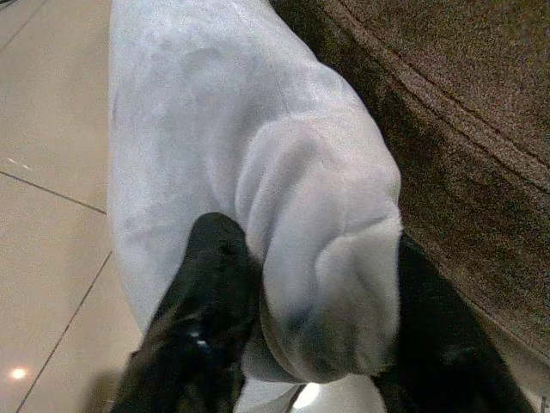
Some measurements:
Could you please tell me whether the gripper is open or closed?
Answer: Partly open, around the fabric
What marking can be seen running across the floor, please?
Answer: Thin, dark grout lines
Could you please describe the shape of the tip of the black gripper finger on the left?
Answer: Rounded
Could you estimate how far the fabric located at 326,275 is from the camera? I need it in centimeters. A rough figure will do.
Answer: Somewhere near 6 centimeters.
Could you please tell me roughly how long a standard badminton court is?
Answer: About 13.4 metres
